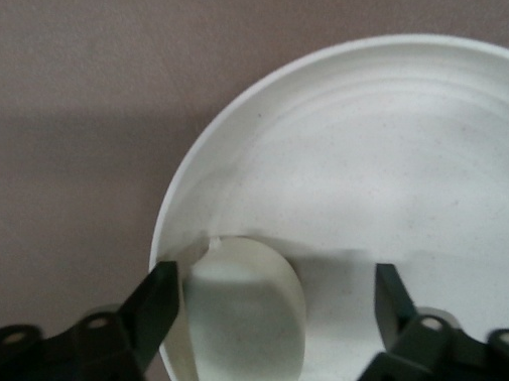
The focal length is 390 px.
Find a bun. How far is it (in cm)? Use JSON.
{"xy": [242, 310], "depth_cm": 14.1}
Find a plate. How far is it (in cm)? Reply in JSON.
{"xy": [428, 158], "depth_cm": 15.6}
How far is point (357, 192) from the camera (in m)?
0.161
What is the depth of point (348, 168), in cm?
16.0
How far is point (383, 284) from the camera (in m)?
0.137
